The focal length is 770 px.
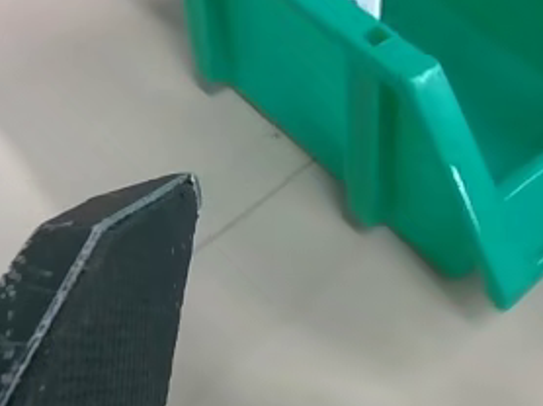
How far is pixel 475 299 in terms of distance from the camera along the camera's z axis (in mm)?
223

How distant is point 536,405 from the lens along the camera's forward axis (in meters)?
0.20

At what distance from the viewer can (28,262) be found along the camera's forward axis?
7.6 cm

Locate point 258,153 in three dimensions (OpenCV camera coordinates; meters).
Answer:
(-0.004, -0.018, 0.277)

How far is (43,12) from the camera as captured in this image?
353mm

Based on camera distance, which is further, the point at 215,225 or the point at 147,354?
the point at 215,225

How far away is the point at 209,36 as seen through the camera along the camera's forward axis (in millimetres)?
281

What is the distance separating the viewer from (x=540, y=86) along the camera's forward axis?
277 millimetres

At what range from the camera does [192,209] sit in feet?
0.33

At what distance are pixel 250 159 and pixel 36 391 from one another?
0.694 feet

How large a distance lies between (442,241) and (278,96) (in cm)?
8.2

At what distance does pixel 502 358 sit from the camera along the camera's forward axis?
8.21 inches

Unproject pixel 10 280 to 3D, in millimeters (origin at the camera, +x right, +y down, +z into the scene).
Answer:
(-23, 7, 74)

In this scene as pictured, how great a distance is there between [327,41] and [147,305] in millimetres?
148

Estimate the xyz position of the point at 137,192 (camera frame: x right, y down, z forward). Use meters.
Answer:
(-0.015, -0.001, 0.093)

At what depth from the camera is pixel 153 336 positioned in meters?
0.09

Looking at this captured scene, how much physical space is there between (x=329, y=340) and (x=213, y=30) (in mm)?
123

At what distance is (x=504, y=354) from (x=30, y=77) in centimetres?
21.5

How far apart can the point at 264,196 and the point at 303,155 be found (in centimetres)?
2.3
